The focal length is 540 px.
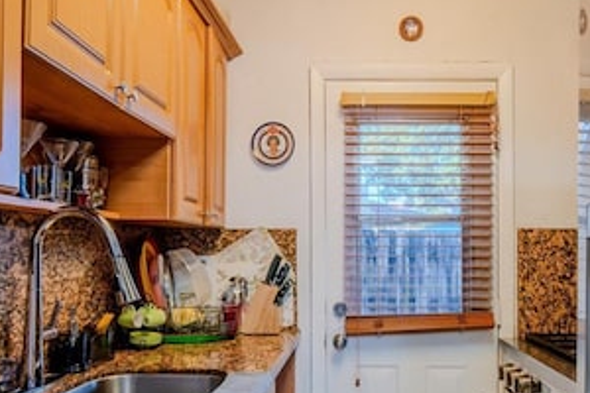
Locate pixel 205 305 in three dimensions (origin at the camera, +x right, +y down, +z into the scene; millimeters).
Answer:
(-404, 504, 2377)

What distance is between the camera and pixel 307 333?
2390 millimetres

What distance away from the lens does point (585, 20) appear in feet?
4.06

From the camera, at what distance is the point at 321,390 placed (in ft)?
7.70

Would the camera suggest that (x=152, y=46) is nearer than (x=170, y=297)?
Yes

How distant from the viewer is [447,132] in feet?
8.10

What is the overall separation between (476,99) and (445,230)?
1.97 ft

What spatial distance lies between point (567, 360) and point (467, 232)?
0.81 m

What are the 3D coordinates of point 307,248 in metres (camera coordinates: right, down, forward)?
(0.06, 0.25, 2.44)

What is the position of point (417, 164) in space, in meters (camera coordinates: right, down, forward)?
(0.55, -0.13, 2.45)

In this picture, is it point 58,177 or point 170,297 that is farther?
point 170,297

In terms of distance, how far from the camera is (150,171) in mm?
1897

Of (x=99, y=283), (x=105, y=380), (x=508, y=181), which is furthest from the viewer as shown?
(x=508, y=181)

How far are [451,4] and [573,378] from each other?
1.74m

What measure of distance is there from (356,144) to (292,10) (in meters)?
0.68

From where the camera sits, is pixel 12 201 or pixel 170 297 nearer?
pixel 12 201

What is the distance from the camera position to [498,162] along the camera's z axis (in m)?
2.44

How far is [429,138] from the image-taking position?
2.46 meters

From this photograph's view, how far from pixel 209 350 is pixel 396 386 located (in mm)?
932

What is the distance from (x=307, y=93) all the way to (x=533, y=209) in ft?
3.76

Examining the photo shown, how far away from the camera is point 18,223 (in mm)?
1553

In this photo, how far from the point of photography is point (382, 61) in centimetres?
254

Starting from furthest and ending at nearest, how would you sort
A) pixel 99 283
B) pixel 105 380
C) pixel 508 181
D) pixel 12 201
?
pixel 508 181, pixel 99 283, pixel 105 380, pixel 12 201
